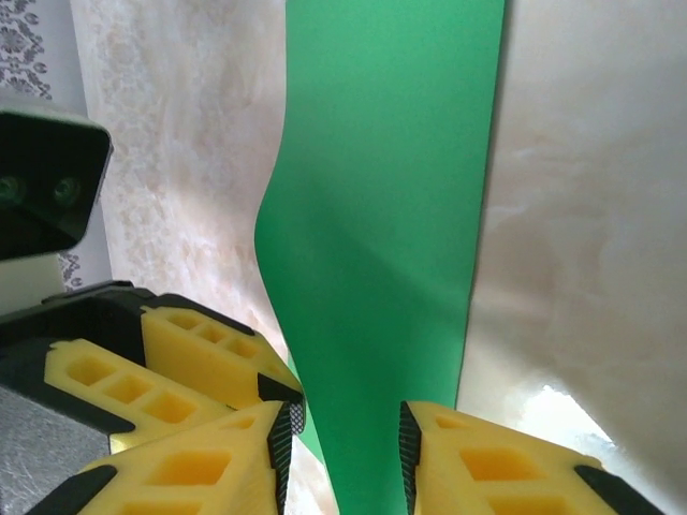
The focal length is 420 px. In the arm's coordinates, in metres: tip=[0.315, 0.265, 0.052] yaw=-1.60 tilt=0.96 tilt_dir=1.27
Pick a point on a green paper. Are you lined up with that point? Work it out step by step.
Green paper: pixel (366, 231)
Spot straight below the gripper: (463, 370)
Offset right in the picture ≈ -0.040 m
Offset up in the picture ≈ 0.034 m
Picture right, in the arm's axes = (cos(yaw), sin(yaw)) = (cos(-1.60), sin(-1.60)) = (-0.029, -1.000)
Picture up, in the arm's axes = (-sin(yaw), cos(yaw)) = (1.000, -0.029)
Move = offset right × picture right + offset up × picture up = -0.040 × (-0.029, -1.000) + 0.034 × (1.000, -0.029) = (0.035, 0.039) m
New position = tip + move = (0.315, 0.265) + (0.035, 0.039) = (0.350, 0.304) m
Length of the move = √(0.035² + 0.039²) = 0.052 m
Lined up (within 0.02 m)? 0.052 ≥ 0.02, so no
